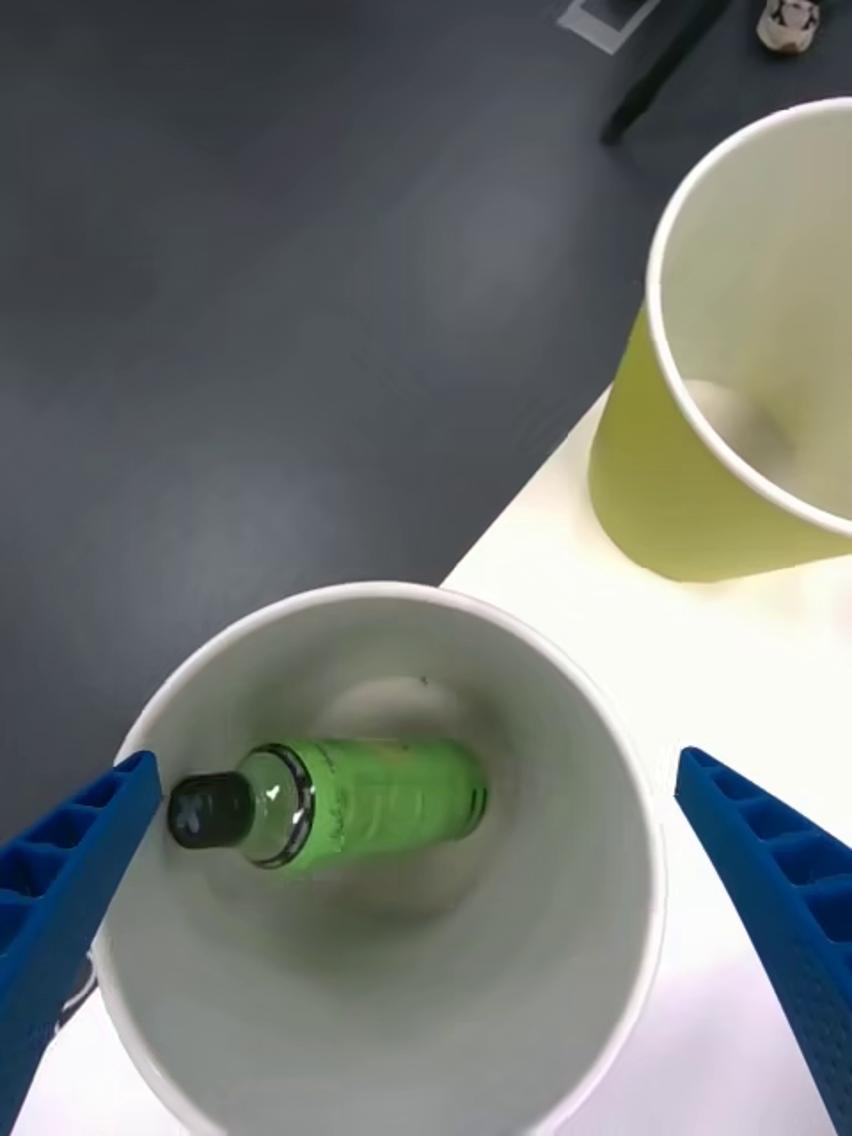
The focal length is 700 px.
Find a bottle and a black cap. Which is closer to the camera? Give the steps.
Bottle: at (318, 803), depth ≈ 31.3 cm
Black cap: at (205, 810), depth ≈ 27.6 cm
Compare the depths: 27.6 < 31.3
Answer: black cap
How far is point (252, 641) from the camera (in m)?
0.27
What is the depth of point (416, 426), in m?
1.34
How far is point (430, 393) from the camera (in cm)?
135.5
